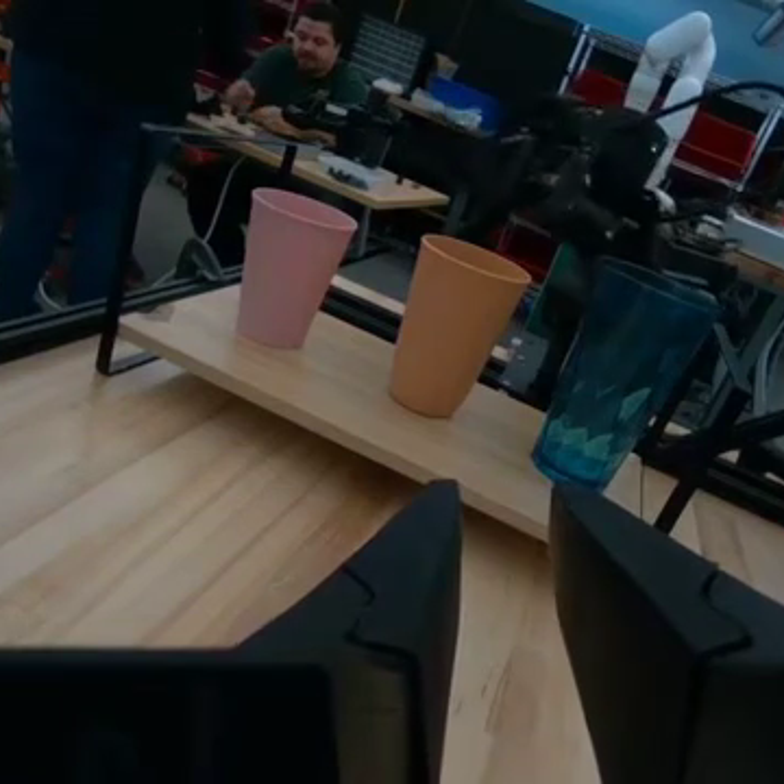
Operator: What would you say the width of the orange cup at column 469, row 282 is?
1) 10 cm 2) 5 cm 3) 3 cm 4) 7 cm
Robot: 4
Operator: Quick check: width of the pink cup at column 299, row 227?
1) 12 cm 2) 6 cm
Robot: 2
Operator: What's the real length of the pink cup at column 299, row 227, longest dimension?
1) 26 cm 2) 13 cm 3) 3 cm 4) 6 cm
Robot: 2
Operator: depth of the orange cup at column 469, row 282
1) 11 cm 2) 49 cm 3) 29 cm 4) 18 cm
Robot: 2
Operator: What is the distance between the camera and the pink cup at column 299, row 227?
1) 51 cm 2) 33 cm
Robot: 1
